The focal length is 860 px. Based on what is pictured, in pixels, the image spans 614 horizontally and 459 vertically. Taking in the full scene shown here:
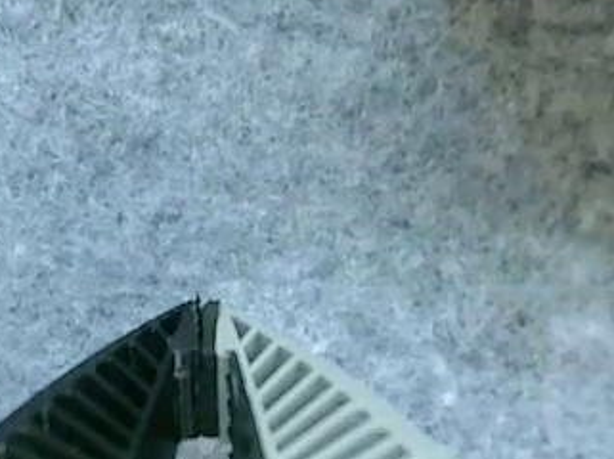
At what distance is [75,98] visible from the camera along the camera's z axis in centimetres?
13.0

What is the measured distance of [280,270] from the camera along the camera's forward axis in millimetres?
132

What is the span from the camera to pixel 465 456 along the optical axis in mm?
134

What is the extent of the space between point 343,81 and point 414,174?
0.018 meters

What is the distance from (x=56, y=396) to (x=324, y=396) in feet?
0.105

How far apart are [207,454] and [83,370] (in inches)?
1.30

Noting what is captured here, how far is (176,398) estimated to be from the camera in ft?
0.377

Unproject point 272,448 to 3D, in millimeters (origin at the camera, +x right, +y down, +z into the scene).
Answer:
(-4, 24, 96)

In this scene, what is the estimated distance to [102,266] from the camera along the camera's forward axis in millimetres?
131

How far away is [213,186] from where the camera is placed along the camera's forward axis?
13.1cm

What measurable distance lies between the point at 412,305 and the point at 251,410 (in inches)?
1.49

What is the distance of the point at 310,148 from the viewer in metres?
0.131

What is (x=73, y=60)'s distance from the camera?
0.130 m

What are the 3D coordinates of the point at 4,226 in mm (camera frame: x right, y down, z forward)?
(-46, 0, 130)

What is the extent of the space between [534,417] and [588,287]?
21 mm

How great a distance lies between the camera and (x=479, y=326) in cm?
13.3

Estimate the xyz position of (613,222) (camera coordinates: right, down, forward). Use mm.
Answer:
(46, -1, 133)

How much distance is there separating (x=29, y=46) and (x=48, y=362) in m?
0.049
